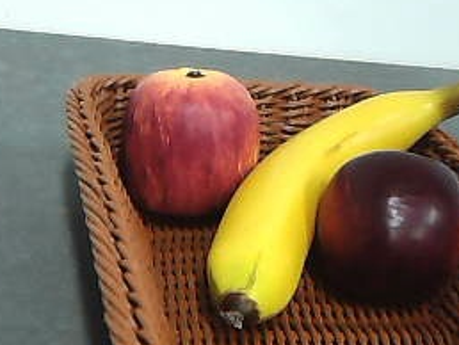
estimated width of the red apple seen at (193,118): 6.6 cm
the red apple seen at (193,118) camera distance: 37.8 cm
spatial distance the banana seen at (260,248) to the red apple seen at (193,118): 8.3 cm
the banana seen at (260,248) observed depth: 33.0 cm
